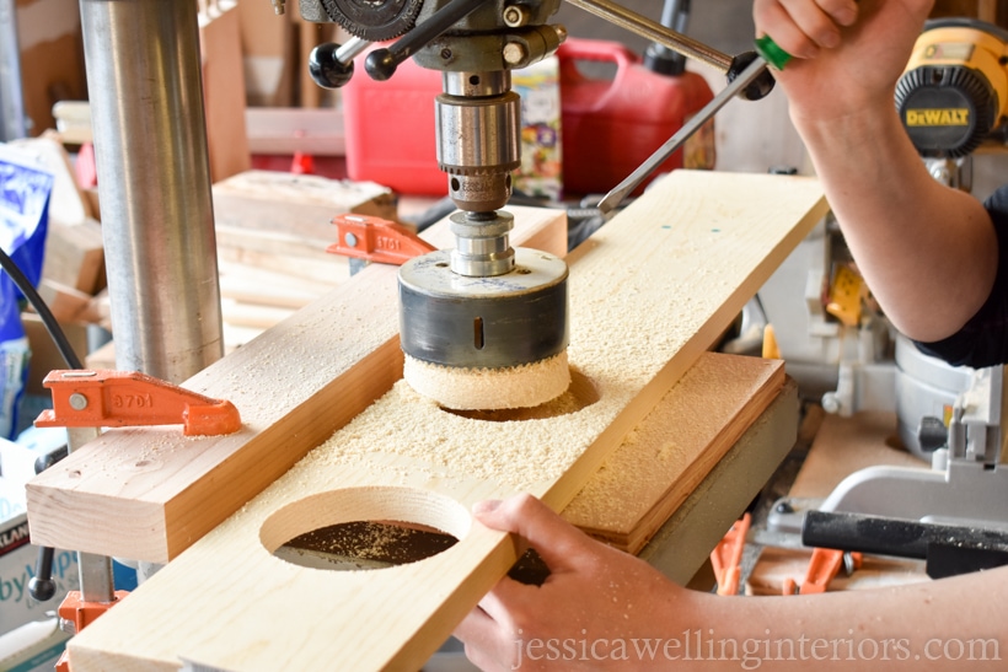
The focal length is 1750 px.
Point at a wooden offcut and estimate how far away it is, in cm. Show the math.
Position in the image: (674, 449)
Edge pixels: (590, 532), (762, 360)
Span in pixels = sqrt((762 - 590)**2 + (532 - 360)**2) = 243 px
True span ~ 14.8 cm
Depth = focal length * true span / span in pixels = 1750 * 14.8 / 243 = 106.6 cm
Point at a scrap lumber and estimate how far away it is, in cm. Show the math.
Position in the image: (272, 410)
Edge pixels: (39, 543), (556, 211)
Span in pixels = sqrt((556 - 39)**2 + (543 - 211)**2) = 614 px
True span ~ 34.5 cm
Depth = focal length * true span / span in pixels = 1750 * 34.5 / 614 = 98.3 cm
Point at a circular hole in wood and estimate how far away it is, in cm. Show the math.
Position in the image: (365, 528)
Edge pixels: (259, 536), (468, 521)
Span in pixels = sqrt((468 - 259)**2 + (536 - 521)**2) = 210 px
True span ~ 11.7 cm
Depth = focal length * true span / span in pixels = 1750 * 11.7 / 210 = 97.5 cm
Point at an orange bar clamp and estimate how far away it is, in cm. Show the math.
Position in the image: (130, 404)
Edge pixels: (42, 382), (239, 414)
Span in pixels = sqrt((239 - 42)**2 + (414 - 382)**2) = 200 px
True span ~ 11.1 cm
Depth = focal length * true span / span in pixels = 1750 * 11.1 / 200 = 97.1 cm
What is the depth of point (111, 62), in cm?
102.2
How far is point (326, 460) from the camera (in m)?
0.995
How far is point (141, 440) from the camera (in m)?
0.978
